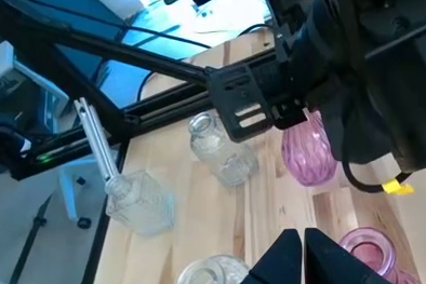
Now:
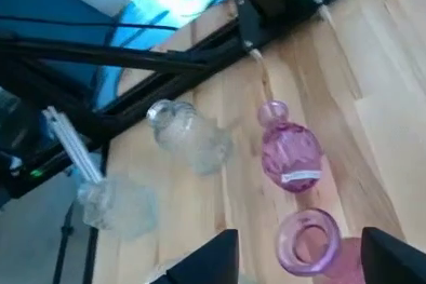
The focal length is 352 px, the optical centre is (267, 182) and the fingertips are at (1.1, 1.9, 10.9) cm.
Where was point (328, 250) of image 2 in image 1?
[384, 265]
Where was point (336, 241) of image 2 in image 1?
[392, 260]
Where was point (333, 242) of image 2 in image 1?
[389, 260]
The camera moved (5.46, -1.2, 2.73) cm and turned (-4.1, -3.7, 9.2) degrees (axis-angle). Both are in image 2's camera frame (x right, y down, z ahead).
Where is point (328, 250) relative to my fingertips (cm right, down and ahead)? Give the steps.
Same point in image 1: (384, 265)
Lens distortion: small
With the camera's turn undone = (384, 265) rotated by (4.1, 3.7, -9.2) degrees = (418, 219)
Parallax in x = 418 - 328 = 90 px
Pixels from centre = 418 - 267 = 151 px
Depth = (focal length * move right - pixels from centre * move ahead) / parallax = (352 * 5.46 - 151 * 2.73) / 90 = (1921.92 - 412.23) / 90 = 1509.69 / 90 = 16.8 cm
Right of the camera = (x - centre x) * depth / focal length = (328 - 267) * 16.8 / 352 = 2.9 cm
Down from the camera = (y - centre y) * depth / focal length = (250 - 182) * 16.8 / 352 = 3.2 cm
Offset = (right, down, depth) - fingertips = (2.9, 3.2, 16.8) - (1.1, 1.9, 10.9) = (1.8, 1.3, 5.9) cm
Is that point where the fingertips would close? no
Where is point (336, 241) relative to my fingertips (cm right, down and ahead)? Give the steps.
Same point in image 1: (392, 260)
Lens distortion: small
With the camera's turn undone = (392, 260) rotated by (4.1, 3.7, -9.2) degrees = (426, 213)
Parallax in x = 426 - 336 = 90 px
Pixels from centre = 426 - 267 = 159 px
Depth = (focal length * move right - pixels from centre * move ahead) / parallax = (352 * 5.46 - 159 * 2.73) / 90 = (1921.92 - 434.07) / 90 = 1487.85 / 90 = 16.5 cm
Right of the camera = (x - centre x) * depth / focal length = (336 - 267) * 16.5 / 352 = 3.2 cm
Down from the camera = (y - centre y) * depth / focal length = (241 - 182) * 16.5 / 352 = 2.8 cm
Offset = (right, down, depth) - fingertips = (3.2, 2.8, 16.5) - (1.1, 1.9, 10.9) = (2.1, 0.9, 5.6) cm
Is that point where the fingertips would close? no
